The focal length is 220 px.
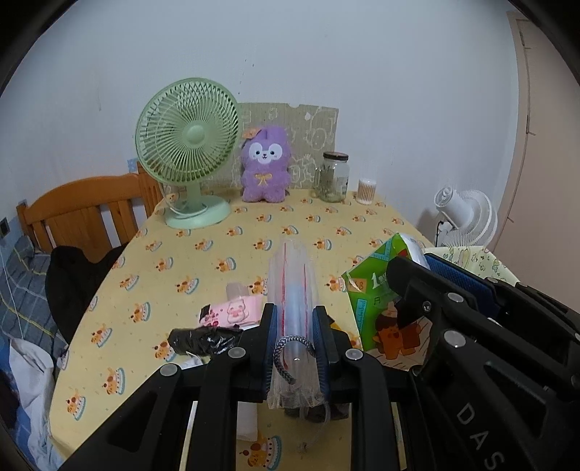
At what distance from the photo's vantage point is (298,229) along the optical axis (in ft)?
1.57

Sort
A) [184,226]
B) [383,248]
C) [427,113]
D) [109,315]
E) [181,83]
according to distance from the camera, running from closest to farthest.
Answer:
[383,248]
[109,315]
[181,83]
[184,226]
[427,113]

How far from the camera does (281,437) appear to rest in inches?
6.10

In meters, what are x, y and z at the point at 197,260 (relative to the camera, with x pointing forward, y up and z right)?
(0.372, -0.012, -0.168)

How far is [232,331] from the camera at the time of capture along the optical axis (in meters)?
0.21

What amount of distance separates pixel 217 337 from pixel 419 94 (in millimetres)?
903

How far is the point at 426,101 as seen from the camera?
561 millimetres

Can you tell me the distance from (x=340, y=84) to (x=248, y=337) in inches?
28.33

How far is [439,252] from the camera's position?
0.833 ft

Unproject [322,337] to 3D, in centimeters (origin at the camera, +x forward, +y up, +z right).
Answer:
(8.6, -3.4, 1.2)

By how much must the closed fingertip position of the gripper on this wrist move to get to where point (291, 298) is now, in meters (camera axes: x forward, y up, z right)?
(-0.011, 0.010, 0.000)

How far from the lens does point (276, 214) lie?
1.762 feet

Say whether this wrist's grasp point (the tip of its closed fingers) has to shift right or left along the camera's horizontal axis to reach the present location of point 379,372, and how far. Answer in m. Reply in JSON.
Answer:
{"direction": "right", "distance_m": 0.029}

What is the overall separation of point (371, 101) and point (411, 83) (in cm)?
19.3

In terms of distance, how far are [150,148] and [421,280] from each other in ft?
1.39

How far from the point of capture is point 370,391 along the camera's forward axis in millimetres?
53

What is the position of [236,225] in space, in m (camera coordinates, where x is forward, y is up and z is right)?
(0.481, 0.061, -0.123)

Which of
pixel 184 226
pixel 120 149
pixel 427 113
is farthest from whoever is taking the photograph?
pixel 427 113

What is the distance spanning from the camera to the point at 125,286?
0.974ft

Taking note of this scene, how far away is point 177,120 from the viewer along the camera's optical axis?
0.988ft

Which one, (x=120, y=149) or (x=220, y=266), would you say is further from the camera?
(x=120, y=149)

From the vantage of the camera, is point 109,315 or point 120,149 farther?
point 120,149

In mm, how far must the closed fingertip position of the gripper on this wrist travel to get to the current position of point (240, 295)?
171

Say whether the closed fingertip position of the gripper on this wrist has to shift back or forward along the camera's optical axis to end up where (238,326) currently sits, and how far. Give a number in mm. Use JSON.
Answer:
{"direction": "forward", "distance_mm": 108}

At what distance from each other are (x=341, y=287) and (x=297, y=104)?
0.54m

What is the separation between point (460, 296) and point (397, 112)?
77.5 cm

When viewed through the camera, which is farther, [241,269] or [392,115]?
[392,115]
